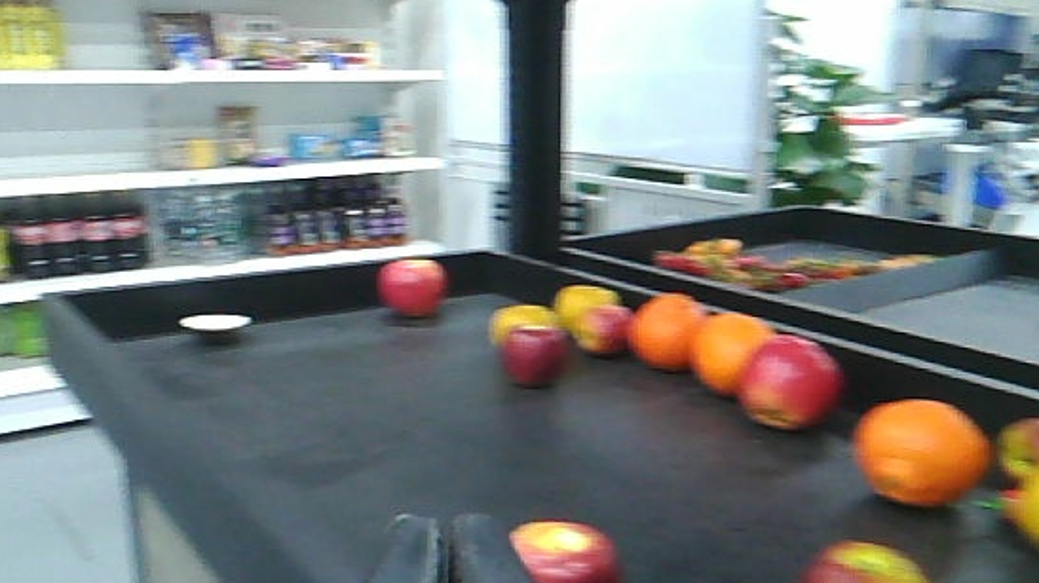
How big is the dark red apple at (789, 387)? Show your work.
True size ≈ 9.6 cm
Endpoints: (777, 426), (806, 338)
Apparent size = √((806 - 777)² + (426 - 338)²) = 93 px
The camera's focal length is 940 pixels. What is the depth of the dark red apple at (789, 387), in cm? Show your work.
Depth = focal length · true size / apparent size = 940 · 9.6 / 93 = 97.0 cm
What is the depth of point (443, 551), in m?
0.11
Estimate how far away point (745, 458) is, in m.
0.92
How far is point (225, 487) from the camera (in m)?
0.69
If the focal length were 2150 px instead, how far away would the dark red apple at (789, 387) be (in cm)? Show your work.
Depth = focal length · true size / apparent size = 2150 · 9.6 / 93 = 221.9 cm
